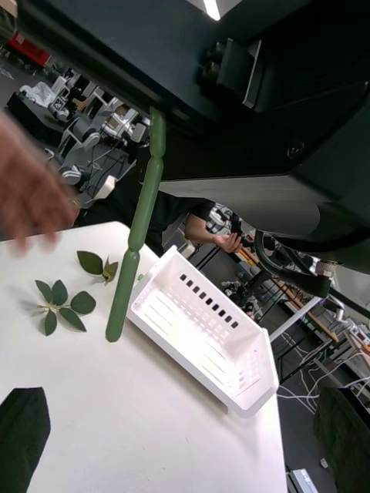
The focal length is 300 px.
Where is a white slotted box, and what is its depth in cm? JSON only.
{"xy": [177, 306], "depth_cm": 82.8}
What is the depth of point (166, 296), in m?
0.825
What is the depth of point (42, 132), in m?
3.231
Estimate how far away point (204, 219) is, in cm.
151.7
